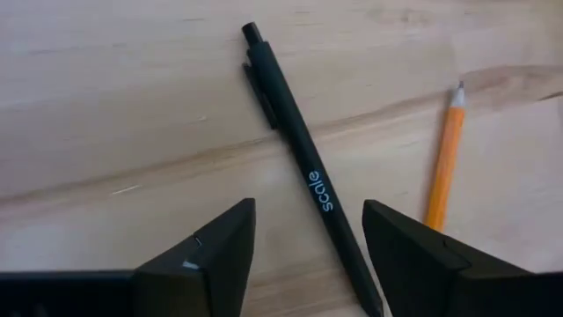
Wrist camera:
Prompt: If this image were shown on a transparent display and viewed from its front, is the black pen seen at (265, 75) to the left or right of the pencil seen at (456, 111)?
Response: Left.

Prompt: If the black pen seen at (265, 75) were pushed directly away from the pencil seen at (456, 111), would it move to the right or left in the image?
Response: Left.

